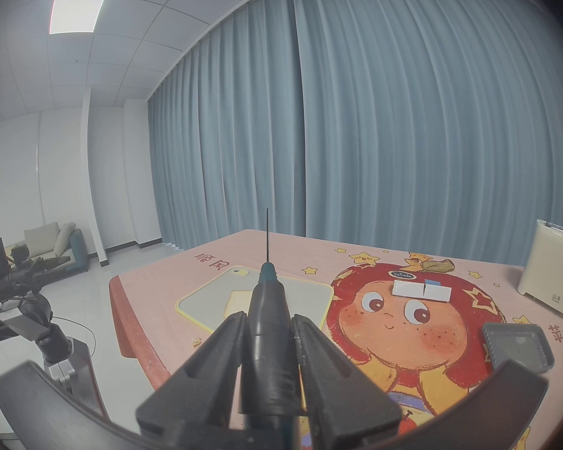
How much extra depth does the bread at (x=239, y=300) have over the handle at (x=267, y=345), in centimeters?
21.9
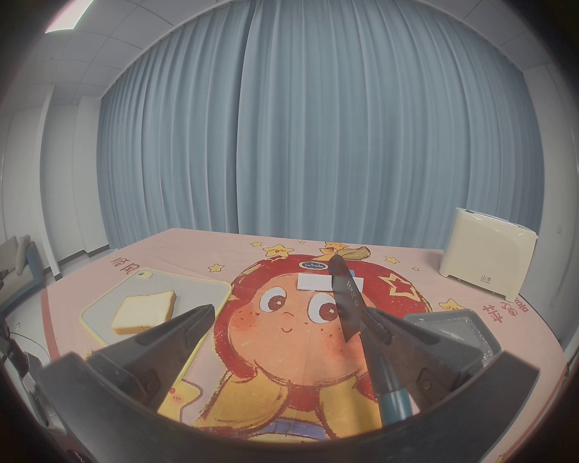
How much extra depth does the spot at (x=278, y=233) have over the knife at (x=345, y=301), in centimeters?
87.7
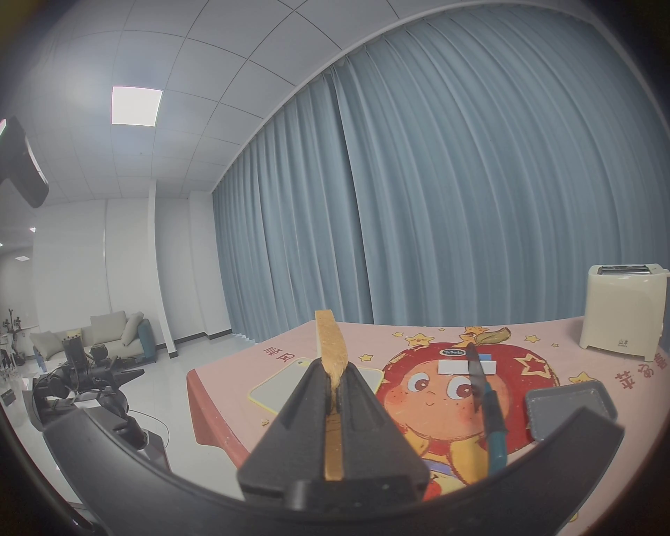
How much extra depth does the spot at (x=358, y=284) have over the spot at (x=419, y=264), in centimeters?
18.6
